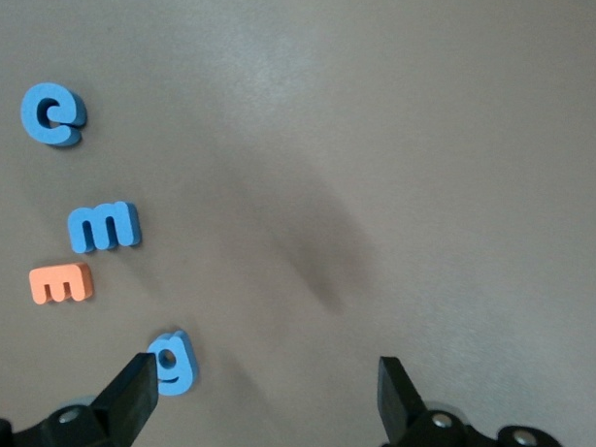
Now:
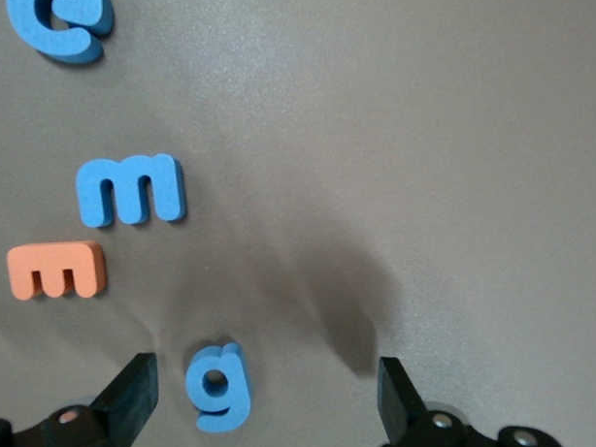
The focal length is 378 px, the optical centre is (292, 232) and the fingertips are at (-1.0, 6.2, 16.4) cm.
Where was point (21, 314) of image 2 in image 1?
[40, 314]
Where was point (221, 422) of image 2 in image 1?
[173, 387]
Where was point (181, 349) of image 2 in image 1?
[145, 336]
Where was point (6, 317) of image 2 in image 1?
[30, 316]
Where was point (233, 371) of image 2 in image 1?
[178, 350]
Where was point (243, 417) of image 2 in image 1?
[188, 384]
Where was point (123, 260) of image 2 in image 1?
[103, 274]
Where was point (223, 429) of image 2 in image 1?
[175, 392]
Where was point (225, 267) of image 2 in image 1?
[171, 275]
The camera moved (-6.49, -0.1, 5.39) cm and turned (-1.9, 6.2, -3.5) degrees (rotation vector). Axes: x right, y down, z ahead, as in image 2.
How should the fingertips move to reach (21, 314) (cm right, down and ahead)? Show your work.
Same point in image 1: (40, 314)
Lens distortion: small
Corrected for the turn = (40, 314) rotated by (1.9, -6.2, 3.5) degrees = (-27, 289)
Parallax in x = -27 - 21 = -48 px
Pixels from centre = -27 - 292 = -319 px
Depth = (focal length × move right - pixels from centre × move ahead) / parallax = (378 × (-6.49) - (-319) × 5.39) / (-48) = (-2453.22 - (-1719.41)) / (-48) = -733.81 / (-48) = 15.3 cm
Right of the camera = (x - centre x) × depth / focal length = (21 - 292) × 15.3 / 378 = -11.0 cm
Down from the camera = (y - centre y) × depth / focal length = (314 - 232) × 15.3 / 378 = 3.3 cm
From the fingertips = (right, down, depth) - fingertips = (-11.0, 3.3, 15.3) - (-1.0, 6.2, 16.4) = (-10.0, -2.9, -1.1) cm
If I closed now, would that point be between the fingertips? no
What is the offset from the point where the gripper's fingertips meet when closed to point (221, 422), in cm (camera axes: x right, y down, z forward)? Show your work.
Same point in image 1: (173, 387)
Lens distortion: small
Corrected for the turn = (173, 387) rotated by (1.9, -6.2, 3.5) degrees = (119, 370)
Parallax in x = 119 - 221 = -102 px
Pixels from centre = 119 - 292 = -173 px
Depth = (focal length × move right - pixels from centre × move ahead) / parallax = (378 × (-6.49) - (-173) × 5.39) / (-102) = (-2453.22 - (-932.47)) / (-102) = -1520.75 / (-102) = 14.9 cm
Right of the camera = (x - centre x) × depth / focal length = (221 - 292) × 14.9 / 378 = -2.8 cm
Down from the camera = (y - centre y) × depth / focal length = (422 - 232) × 14.9 / 378 = 7.5 cm
From the fingertips = (right, down, depth) - fingertips = (-2.8, 7.5, 14.9) - (-1.0, 6.2, 16.4) = (-1.8, 1.3, -1.5) cm
If I closed now, would that point be between the fingertips? maybe
